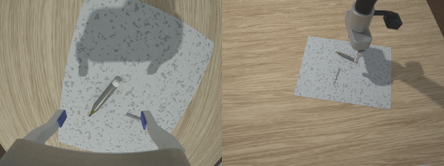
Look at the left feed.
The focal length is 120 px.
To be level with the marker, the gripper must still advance 0.056 m.
